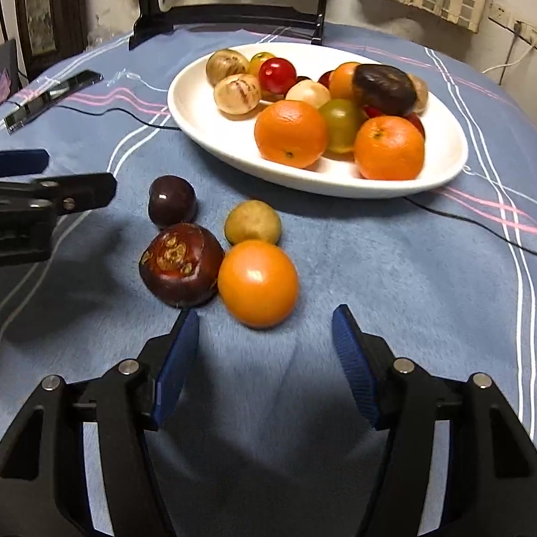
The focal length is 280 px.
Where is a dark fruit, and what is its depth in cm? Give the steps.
Location: (179, 264)
Opposite edges: (155, 295), (214, 237)
Apparent size = sqrt((214 - 155)**2 + (295 - 237)**2) = 83 px
Real size ~ 3.9 cm
Distance from the camera = focal length * real size / apparent size = 280 * 3.9 / 83 = 13.2 cm
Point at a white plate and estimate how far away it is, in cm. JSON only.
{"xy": [445, 143], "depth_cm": 19.5}
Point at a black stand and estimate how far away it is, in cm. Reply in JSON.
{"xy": [154, 21], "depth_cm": 40.9}
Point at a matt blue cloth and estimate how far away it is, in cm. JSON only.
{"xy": [266, 446], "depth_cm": 9.2}
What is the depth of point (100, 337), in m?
0.12
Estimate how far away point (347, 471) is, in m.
0.08
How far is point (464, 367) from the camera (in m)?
0.11
